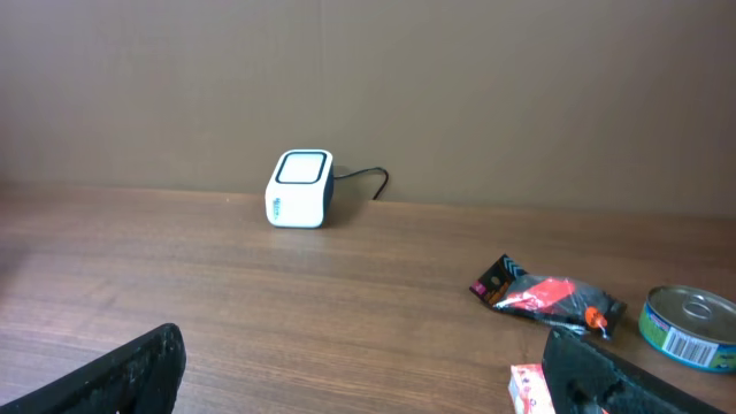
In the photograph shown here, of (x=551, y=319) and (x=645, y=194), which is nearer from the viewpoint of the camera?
(x=551, y=319)

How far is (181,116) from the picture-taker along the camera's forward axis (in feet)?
2.23

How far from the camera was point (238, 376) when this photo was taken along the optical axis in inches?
12.63

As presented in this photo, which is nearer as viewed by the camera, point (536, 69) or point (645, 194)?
point (536, 69)

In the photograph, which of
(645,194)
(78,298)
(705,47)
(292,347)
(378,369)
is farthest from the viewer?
(645,194)

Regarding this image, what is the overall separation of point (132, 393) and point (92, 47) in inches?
31.43

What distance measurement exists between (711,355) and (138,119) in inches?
33.98

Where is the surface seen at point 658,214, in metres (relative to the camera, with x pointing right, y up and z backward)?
(0.450, -0.013, -0.565)

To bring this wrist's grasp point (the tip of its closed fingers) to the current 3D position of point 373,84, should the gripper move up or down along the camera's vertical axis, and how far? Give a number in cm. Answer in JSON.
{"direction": "up", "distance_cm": 22.6}

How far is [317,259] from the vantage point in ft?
1.59

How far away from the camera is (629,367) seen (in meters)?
0.07

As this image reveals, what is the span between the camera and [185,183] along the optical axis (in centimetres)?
73.7

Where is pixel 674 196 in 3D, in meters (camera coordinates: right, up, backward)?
(0.472, 0.015, -0.561)

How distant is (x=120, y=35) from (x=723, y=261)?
3.118ft

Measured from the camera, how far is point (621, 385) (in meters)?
0.07

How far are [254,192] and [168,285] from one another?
295mm

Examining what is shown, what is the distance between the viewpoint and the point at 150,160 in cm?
73.2

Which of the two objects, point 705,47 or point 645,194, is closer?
point 705,47

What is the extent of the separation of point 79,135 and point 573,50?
2.935ft

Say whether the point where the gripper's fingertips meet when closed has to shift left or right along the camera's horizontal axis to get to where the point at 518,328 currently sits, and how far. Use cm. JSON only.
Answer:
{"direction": "right", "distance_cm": 14.9}

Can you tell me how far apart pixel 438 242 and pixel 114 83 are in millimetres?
648

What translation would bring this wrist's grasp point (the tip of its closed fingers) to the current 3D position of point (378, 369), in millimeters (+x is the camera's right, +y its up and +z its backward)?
(13, -107, -226)

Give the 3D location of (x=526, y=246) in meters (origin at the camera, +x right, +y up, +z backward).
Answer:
(0.215, -0.054, -0.494)

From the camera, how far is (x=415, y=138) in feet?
2.00

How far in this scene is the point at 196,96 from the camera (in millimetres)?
658

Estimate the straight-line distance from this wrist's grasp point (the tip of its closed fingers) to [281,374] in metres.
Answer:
0.26

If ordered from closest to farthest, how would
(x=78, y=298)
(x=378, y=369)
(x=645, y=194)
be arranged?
(x=378, y=369)
(x=78, y=298)
(x=645, y=194)
